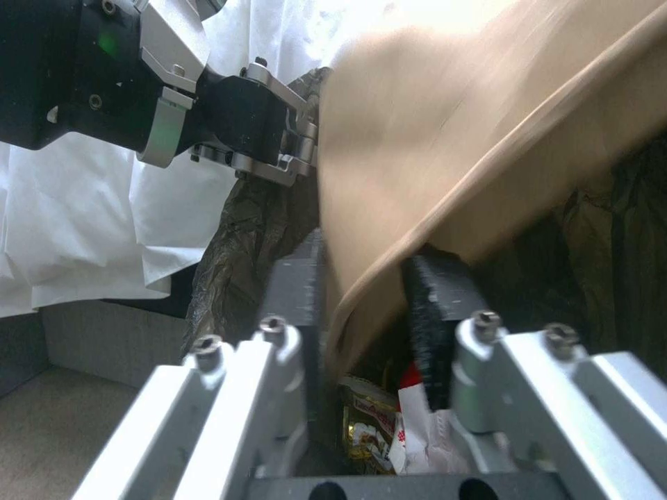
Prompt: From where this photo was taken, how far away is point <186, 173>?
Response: That's 37.9 cm.

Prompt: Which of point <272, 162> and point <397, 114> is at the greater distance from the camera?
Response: Point <272, 162>, by depth.

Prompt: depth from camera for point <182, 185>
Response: Looks like 38.4 cm.

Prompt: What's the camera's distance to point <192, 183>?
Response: Maybe 38.5 cm.

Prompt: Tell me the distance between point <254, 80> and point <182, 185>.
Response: About 21.9 cm, straight-line.

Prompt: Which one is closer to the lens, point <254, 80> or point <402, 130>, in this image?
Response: Pretty sure it's point <402, 130>.

